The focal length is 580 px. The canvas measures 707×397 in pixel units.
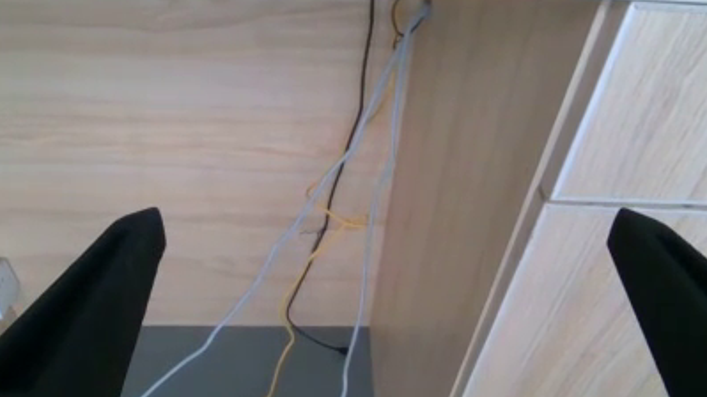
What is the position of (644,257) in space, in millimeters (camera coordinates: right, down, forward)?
(58, 12, 117)

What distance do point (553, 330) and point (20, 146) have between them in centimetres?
81.3

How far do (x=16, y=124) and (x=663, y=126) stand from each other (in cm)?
84.8

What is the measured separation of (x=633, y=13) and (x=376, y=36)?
0.490m

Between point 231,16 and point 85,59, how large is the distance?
212mm

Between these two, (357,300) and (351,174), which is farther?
(357,300)

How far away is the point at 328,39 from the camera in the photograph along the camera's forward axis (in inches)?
30.86

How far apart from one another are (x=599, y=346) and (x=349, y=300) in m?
0.690

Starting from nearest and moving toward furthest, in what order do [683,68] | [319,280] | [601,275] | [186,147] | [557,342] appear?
[683,68] → [601,275] → [557,342] → [186,147] → [319,280]

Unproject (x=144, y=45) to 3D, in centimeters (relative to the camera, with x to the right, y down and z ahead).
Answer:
(-27.9, -20.1, 79.0)

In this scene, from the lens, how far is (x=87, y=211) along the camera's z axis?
0.973 m

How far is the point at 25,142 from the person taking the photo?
88.0 cm

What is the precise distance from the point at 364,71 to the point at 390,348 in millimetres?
418

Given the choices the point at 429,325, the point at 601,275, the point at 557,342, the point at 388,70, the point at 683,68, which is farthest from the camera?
the point at 388,70

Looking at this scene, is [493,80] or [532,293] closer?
[532,293]

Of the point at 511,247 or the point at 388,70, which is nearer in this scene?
the point at 511,247

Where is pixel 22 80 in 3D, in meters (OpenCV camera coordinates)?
(-0.459, -0.161, 0.814)

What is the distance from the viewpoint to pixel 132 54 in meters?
0.798

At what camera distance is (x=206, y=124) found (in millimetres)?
870

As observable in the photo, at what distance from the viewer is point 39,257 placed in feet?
3.414

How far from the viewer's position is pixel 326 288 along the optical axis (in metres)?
1.099

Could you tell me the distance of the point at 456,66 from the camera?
579 mm

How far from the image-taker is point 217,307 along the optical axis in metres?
1.137
